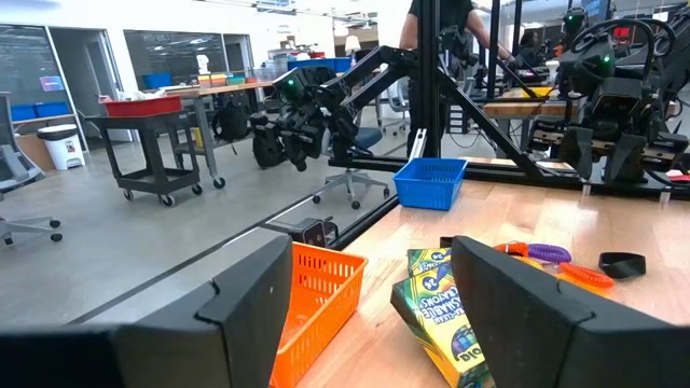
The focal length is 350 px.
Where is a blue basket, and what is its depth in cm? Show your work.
Location: (432, 183)
Opposite edges: (393, 180), (459, 185)
Size in the image = √((459 − 393)² + (185 − 180)²) = 66 px
True size ≈ 11.2 cm
Distance = focal length × true size ÷ size in the image = 350 × 11.2 ÷ 66 = 59.4 cm
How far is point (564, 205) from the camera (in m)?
0.592
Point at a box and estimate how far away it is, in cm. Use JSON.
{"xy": [425, 298], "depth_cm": 32.2}
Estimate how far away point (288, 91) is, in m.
0.869
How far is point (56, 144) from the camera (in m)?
4.306
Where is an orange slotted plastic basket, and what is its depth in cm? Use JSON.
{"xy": [327, 269], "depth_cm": 39.7}
